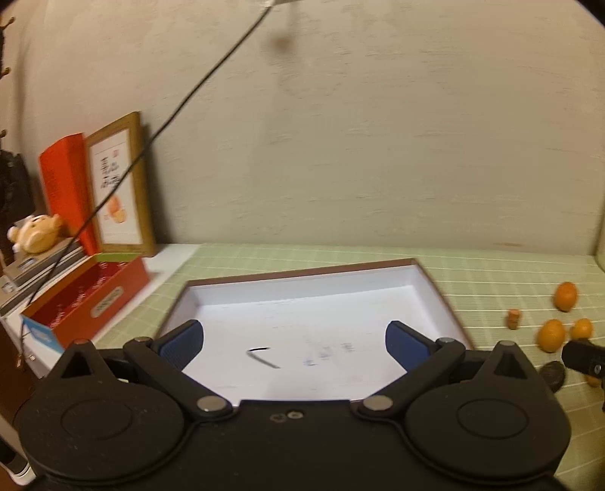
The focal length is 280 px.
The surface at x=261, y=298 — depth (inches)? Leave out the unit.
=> 15.6
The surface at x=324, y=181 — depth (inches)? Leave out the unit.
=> 20.0
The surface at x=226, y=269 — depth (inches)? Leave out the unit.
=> 19.5
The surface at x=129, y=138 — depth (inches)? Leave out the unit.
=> 20.6
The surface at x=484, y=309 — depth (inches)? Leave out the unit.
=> 12.3
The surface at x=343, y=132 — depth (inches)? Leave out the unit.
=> 17.9
